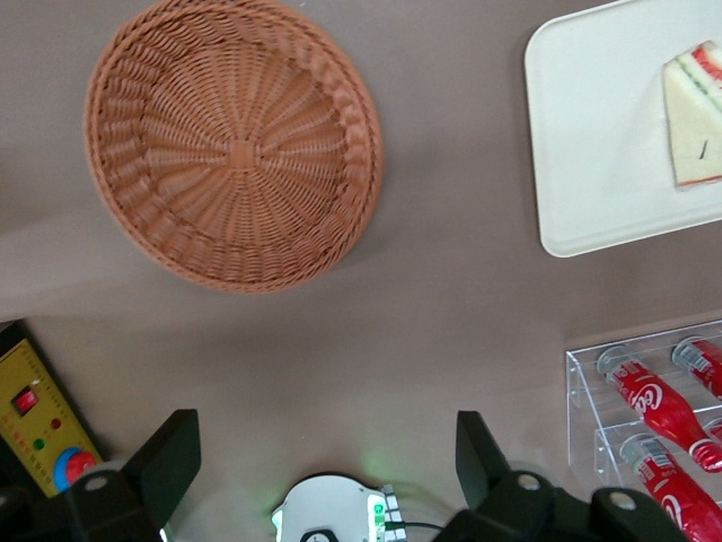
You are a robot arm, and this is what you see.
### What's the range from the camera to the sandwich at (697, 114)? Tell me briefly.
About 442 mm from the camera.

### How much farther away does the yellow control box at (40, 419) sit than the reddish-brown wicker basket at (234, 148)? Tell me briefly.
Just about 82 mm.

### Camera-wise, the spot at (149, 47) or the spot at (93, 430), which is closer? Tell me briefly.
The spot at (149, 47), by the look of it.

### What's the camera's distance to the spot at (334, 247)? Answer in a sentence.
I'd say 476 mm.

### For this image, determine the depth of the spot at (505, 45). Tell me briefly.
448 mm from the camera.

### Measure the cream tray at (597, 148) to the reddish-brown wicker basket at (234, 148), straight line. Answer in a sentence.
The distance is about 406 mm.

### Could you estimate how far the cream tray at (597, 148) is from the camera? Answer in a sentence.
It's roughly 496 mm from the lens.

